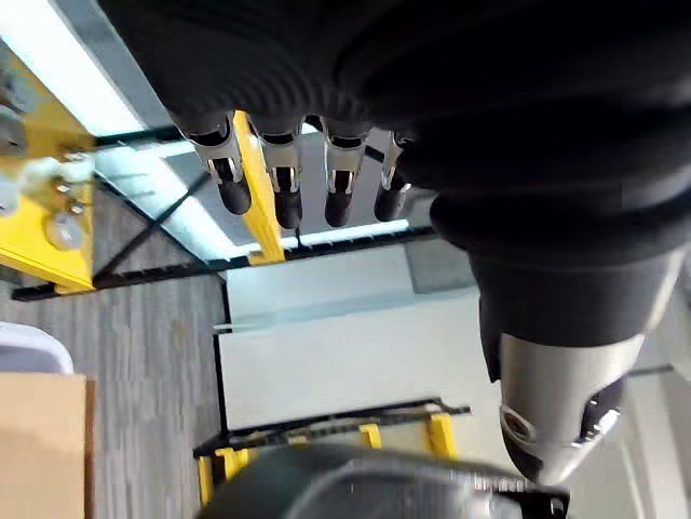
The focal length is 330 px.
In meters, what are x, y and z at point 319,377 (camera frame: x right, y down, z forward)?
(-0.231, 0.722, 2.180)

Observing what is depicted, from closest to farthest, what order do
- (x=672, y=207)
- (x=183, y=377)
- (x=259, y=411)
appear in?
(x=672, y=207)
(x=183, y=377)
(x=259, y=411)

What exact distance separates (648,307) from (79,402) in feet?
1.287

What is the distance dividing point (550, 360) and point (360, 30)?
117 millimetres

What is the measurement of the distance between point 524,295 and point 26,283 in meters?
1.197

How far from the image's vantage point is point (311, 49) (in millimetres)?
79

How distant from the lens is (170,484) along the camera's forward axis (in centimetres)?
133.3

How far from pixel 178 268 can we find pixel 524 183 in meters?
0.919

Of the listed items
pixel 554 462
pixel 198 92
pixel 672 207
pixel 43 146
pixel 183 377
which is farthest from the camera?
pixel 183 377

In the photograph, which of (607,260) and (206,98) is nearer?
(607,260)

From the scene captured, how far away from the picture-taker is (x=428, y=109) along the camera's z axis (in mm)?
77

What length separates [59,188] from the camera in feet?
2.498

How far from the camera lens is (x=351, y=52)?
0.075m

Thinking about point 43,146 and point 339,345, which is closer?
point 43,146

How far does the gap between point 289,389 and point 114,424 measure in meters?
1.170

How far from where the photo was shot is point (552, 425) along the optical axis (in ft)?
0.447

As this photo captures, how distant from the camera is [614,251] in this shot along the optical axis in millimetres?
79

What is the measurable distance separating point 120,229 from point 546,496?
1.503 metres

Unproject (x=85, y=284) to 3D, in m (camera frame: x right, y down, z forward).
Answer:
(-0.662, 0.037, 0.810)

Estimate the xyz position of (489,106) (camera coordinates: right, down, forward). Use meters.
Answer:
(0.029, -0.035, 0.071)

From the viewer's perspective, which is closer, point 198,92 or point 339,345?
point 198,92

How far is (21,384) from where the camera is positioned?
234 millimetres

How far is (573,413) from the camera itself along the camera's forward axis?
12.9cm
